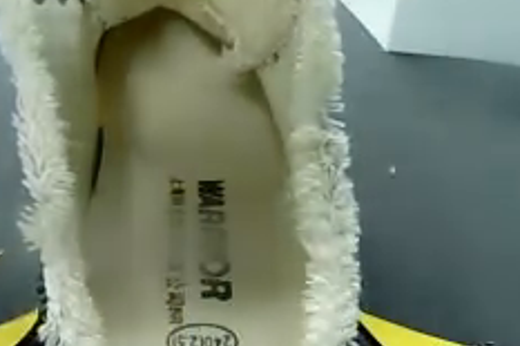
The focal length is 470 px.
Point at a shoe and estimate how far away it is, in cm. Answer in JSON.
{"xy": [170, 45], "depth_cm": 15.3}
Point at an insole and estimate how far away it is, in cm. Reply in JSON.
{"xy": [190, 242], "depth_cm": 13.2}
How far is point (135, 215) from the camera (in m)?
0.137
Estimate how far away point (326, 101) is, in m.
0.105
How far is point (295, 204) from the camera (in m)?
0.104
